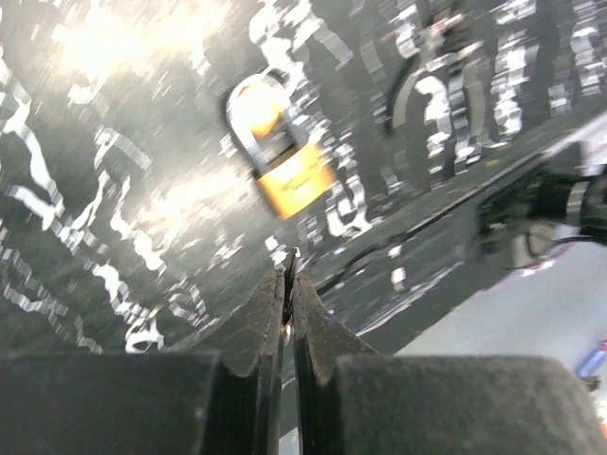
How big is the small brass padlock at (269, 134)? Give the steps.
True size ≈ 11.1 cm
Edges: (239, 84), (310, 202)
Apparent size = √((310 - 239)² + (202 - 84)²) = 138 px
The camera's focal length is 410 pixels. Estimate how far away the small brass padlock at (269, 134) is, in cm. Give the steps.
Distance from the camera = focal length × true size / apparent size = 410 × 11.1 / 138 = 33.0 cm
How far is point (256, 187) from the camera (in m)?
0.346
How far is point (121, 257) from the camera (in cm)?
30.8
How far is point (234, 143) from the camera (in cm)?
32.9
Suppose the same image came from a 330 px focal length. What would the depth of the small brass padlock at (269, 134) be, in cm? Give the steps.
Distance from the camera = focal length × true size / apparent size = 330 × 11.1 / 138 = 26.5 cm
